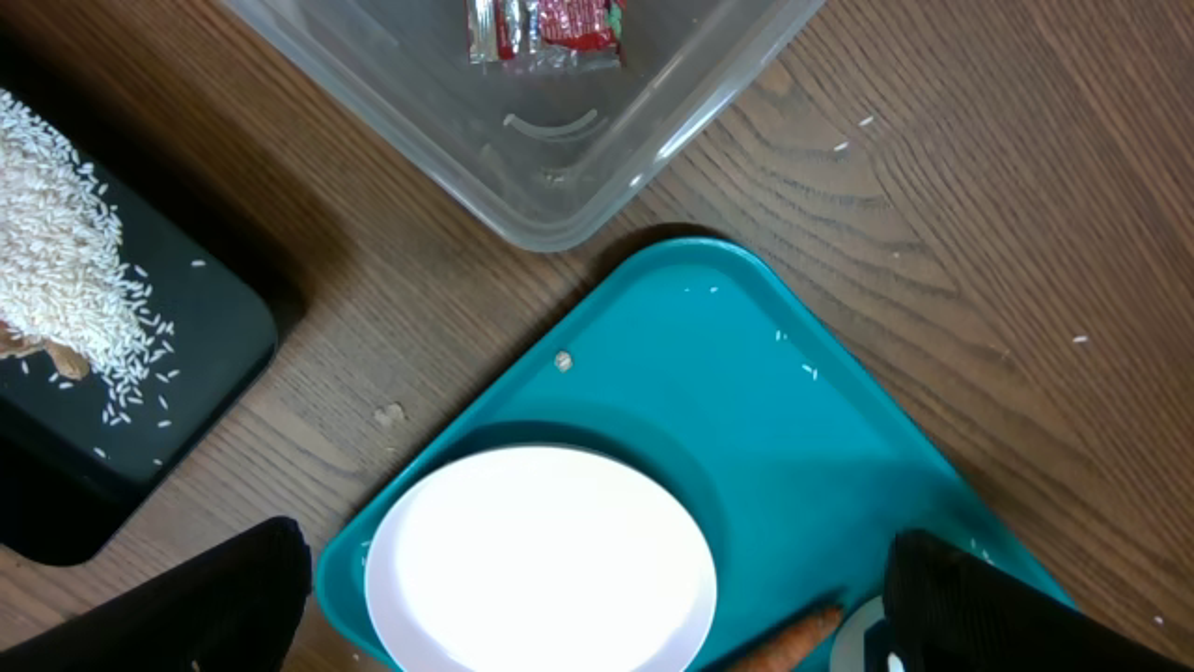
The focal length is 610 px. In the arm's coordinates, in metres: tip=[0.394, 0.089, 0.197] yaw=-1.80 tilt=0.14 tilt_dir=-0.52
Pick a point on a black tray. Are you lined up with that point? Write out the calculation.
Black tray: pixel (71, 491)
Going straight down, the gripper lands at: (580, 275)
Error right in the picture ≈ -0.267 m
Error up in the picture ≈ -0.116 m
Picture right, in the arm's axes = (cos(yaw), sin(yaw)) = (cos(-1.80), sin(-1.80)) = (-0.227, -0.974)
Picture up, in the arm's axes = (-sin(yaw), cos(yaw)) = (0.974, -0.227)
Move = error right × picture right + error up × picture up = -0.267 × (-0.227, -0.974) + (-0.116) × (0.974, -0.227) = (-0.052, 0.286) m
Goal = tip + move = (0.394, 0.089) + (-0.052, 0.286) = (0.342, 0.375) m
Distance to move = √((-0.052)² + 0.286²) = 0.291 m
Lined up (within 0.02 m)? 0.291 ≥ 0.02, so no
